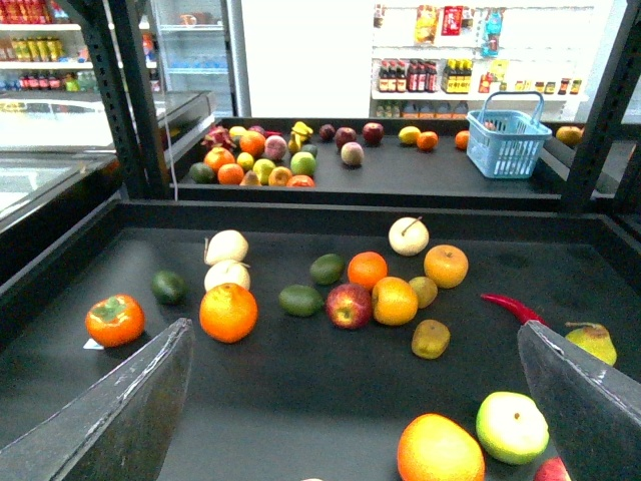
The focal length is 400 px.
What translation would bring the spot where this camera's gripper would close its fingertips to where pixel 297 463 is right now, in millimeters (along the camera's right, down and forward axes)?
(-36, 254, 402)

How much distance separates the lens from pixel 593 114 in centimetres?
85.6

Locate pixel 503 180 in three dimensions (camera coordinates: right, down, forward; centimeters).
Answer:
(61.8, -21.8, 134.0)

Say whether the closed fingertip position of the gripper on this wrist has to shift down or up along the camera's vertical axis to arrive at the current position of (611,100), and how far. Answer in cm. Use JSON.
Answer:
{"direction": "up", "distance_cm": 32.2}

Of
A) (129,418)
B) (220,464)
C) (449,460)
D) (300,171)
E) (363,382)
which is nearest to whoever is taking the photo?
(129,418)

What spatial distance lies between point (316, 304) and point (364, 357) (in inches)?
5.16

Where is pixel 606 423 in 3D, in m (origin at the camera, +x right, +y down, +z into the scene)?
(0.053, 0.033, 0.073)

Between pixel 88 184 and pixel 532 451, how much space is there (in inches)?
39.33

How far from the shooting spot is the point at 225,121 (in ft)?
5.899

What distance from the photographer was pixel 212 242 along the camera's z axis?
0.844m

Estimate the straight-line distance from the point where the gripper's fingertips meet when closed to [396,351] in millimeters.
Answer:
592

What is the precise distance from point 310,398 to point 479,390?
251mm

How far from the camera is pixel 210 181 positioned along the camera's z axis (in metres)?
1.270

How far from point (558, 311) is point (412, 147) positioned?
3.414 feet

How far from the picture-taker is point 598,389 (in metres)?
0.074

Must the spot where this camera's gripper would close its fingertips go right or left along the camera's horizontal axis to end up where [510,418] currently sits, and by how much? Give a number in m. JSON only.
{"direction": "right", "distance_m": 0.226}

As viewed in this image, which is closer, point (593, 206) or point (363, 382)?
point (363, 382)

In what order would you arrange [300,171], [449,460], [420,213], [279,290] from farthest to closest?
[300,171]
[420,213]
[279,290]
[449,460]

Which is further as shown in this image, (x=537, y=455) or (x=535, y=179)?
(x=535, y=179)

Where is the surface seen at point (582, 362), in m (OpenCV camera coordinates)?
(0.053, 0.024, 0.080)

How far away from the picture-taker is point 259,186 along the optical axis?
1.089 meters

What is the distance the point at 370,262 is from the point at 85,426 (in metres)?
0.724

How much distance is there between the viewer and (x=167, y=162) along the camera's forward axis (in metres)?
1.296

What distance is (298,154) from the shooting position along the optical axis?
1.345 meters

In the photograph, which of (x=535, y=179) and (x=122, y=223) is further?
(x=535, y=179)

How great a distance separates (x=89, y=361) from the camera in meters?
0.644

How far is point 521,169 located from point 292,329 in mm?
1040
